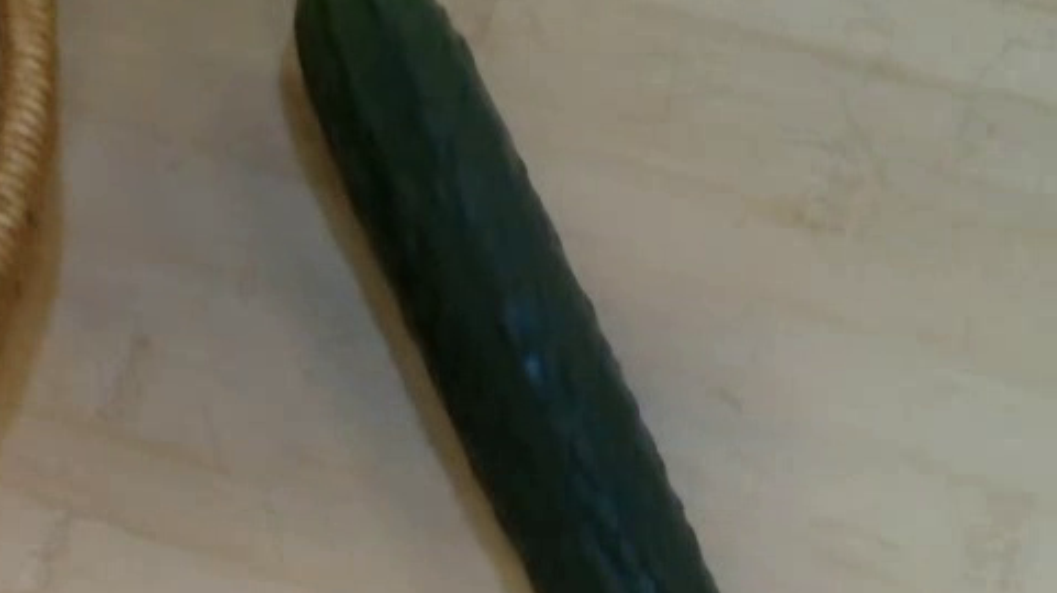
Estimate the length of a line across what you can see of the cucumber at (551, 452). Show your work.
True size ≈ 3.8 cm
Edges: (481, 486), (638, 411)
Apparent size = √((638 − 481)² + (486 − 411)²) = 174 px
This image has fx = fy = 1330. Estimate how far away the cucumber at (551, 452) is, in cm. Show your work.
Distance from the camera = focal length × true size ÷ apparent size = 1330 × 3.8 ÷ 174 = 29.0 cm
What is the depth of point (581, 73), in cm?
32.3
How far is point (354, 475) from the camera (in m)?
0.313
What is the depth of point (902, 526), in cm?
29.8
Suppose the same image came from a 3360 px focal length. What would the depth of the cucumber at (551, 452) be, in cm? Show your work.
Distance from the camera = focal length × true size ÷ apparent size = 3360 × 3.8 ÷ 174 = 73.4 cm
